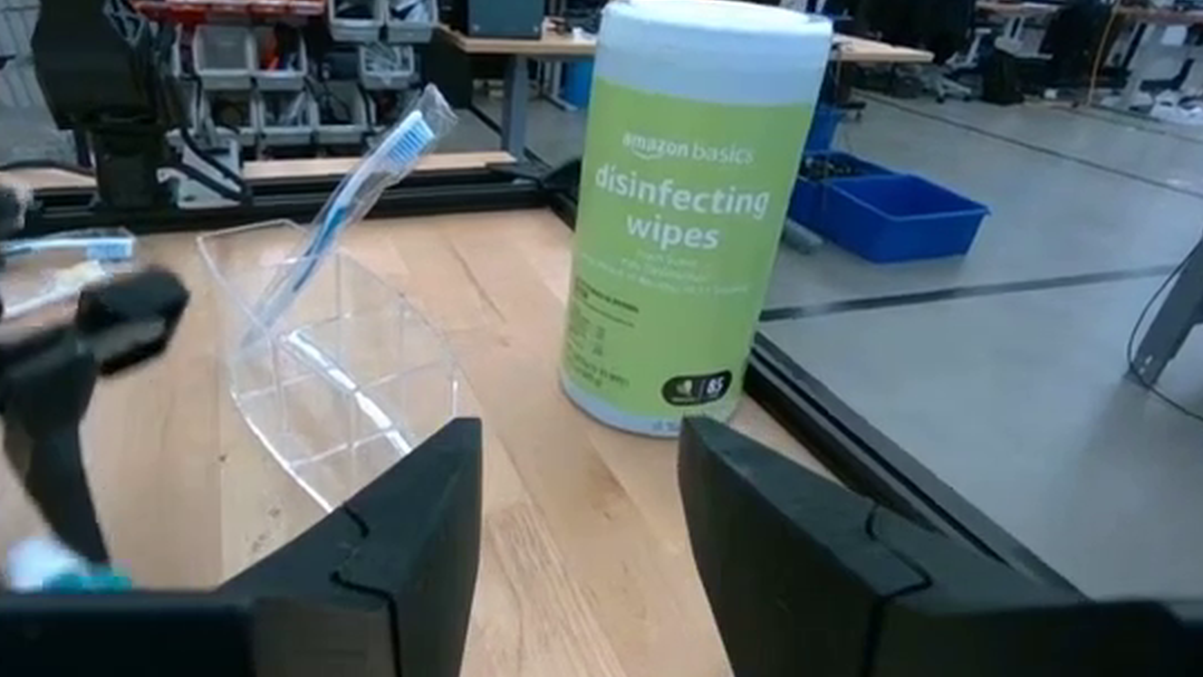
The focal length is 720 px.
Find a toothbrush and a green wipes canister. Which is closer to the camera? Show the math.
Toothbrush: at (385, 168), depth ≈ 37.2 cm
Green wipes canister: at (708, 79), depth ≈ 30.1 cm
Comparison: 30.1 < 37.2
Closer to the camera: green wipes canister
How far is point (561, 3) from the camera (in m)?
2.578
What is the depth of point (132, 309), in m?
0.266
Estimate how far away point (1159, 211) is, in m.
3.592
